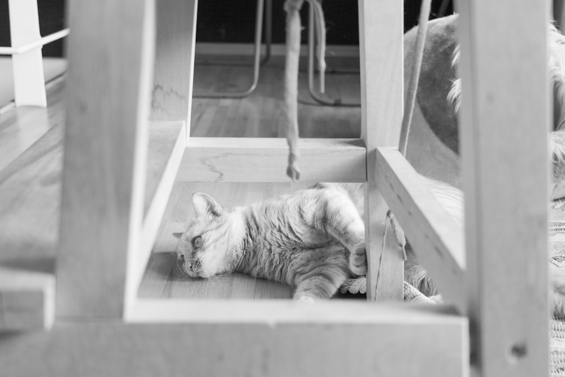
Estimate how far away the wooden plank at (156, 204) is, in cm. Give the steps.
Edge pixels: (155, 120), (138, 292)
Physical size ≈ 18.9 cm
Size in pixels = √((155 − 138)² + (292 − 120)²) = 173 px
Focal length ≈ 580 px
Depth = focal length × physical size / size in pixels = 580 × 18.9 / 173 = 63.4 cm
